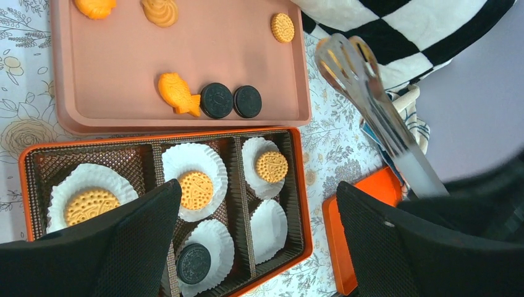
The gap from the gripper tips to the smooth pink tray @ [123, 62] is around 0.235 m.
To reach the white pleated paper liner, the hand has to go right.
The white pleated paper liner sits 0.417 m from the camera.
